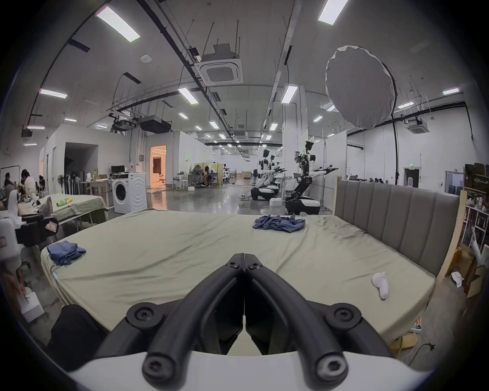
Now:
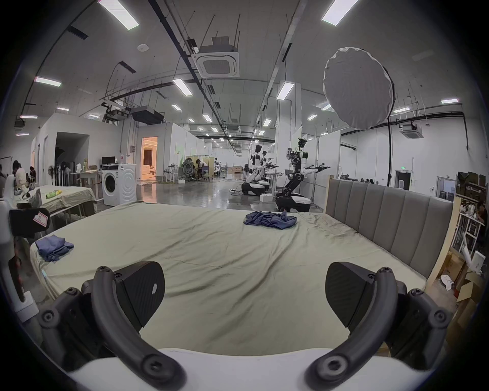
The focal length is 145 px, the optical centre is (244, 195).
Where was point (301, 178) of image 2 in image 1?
[310, 181]
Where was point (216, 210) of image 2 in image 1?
[227, 216]
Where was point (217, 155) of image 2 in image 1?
[225, 161]
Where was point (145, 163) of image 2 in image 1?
[154, 171]
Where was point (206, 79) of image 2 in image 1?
[211, 86]
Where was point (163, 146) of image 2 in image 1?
[172, 154]
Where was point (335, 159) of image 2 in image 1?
[343, 160]
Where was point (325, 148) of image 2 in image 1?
[332, 149]
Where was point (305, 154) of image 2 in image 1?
[312, 157]
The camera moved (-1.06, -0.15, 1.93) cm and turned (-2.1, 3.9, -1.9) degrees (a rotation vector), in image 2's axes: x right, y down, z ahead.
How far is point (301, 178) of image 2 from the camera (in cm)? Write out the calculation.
Match in image 1: (310, 181)
Lens distortion: too large to triangulate
Depth ≈ 273.3 cm
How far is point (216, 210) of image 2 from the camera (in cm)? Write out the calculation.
Match in image 1: (227, 216)
Lens distortion: small
With the camera's turn undone = (227, 216) rotated by (2.1, -3.9, 1.9) degrees = (216, 210)
Shift in x = 216 − 216 = 0 px, too small to triangulate
Depth ≈ 115.8 cm
